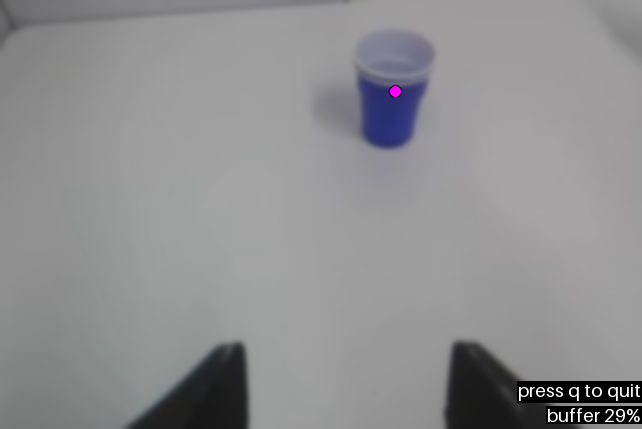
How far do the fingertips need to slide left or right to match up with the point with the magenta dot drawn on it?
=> right 1.7 inches
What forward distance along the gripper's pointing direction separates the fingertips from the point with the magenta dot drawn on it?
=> 14.0 inches
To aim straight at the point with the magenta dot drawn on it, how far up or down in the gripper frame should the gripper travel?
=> up 1.3 inches
